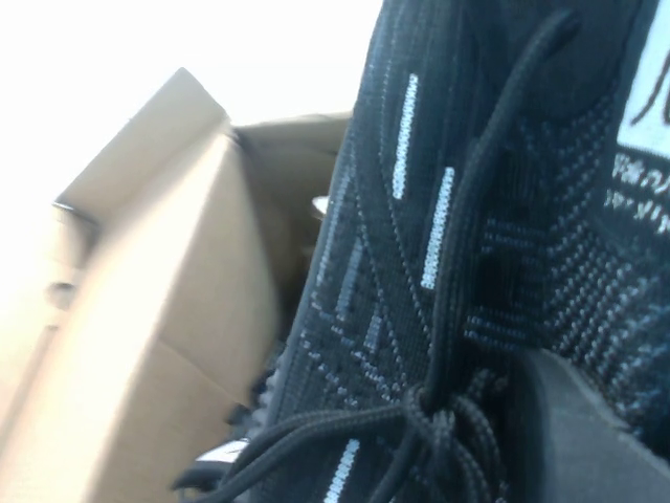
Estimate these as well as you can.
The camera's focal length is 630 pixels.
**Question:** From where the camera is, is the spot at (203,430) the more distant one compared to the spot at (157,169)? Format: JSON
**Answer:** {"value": false}

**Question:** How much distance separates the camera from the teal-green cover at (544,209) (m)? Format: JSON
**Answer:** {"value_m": null}

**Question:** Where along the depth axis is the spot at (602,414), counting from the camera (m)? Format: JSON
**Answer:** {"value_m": 0.079}

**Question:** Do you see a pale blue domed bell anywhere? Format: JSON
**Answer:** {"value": false}

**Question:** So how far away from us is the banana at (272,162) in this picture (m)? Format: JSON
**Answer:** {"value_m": null}

